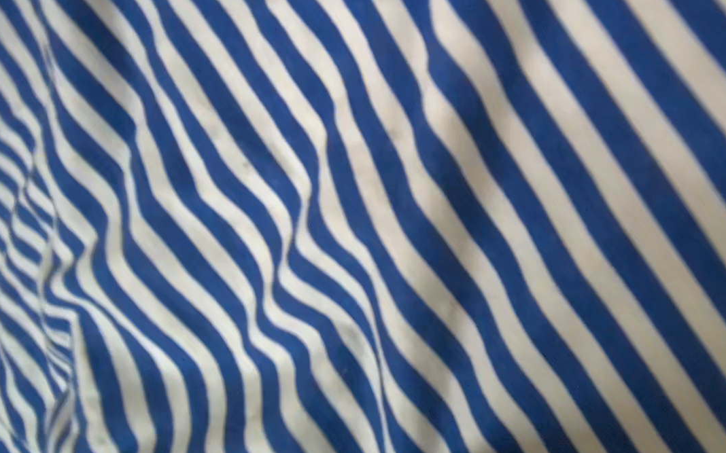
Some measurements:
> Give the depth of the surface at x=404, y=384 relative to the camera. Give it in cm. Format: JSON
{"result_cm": 9.5}
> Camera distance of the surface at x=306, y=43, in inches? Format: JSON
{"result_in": 3.8}
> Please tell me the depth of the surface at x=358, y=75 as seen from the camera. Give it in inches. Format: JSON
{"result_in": 3.6}
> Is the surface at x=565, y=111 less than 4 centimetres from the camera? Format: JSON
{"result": false}
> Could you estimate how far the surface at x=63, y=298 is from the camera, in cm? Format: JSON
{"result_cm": 14.8}
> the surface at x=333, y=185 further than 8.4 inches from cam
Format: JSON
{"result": false}
